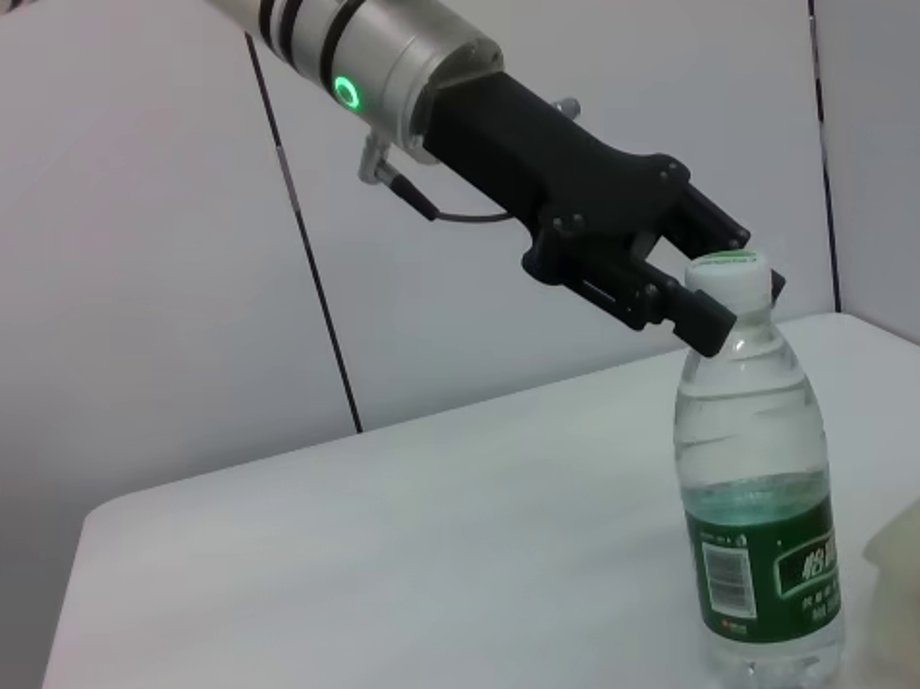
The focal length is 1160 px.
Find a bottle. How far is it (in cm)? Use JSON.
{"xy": [751, 437], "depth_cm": 44.6}
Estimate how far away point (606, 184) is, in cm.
43.2
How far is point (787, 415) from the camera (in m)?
0.445
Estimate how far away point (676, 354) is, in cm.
93.2
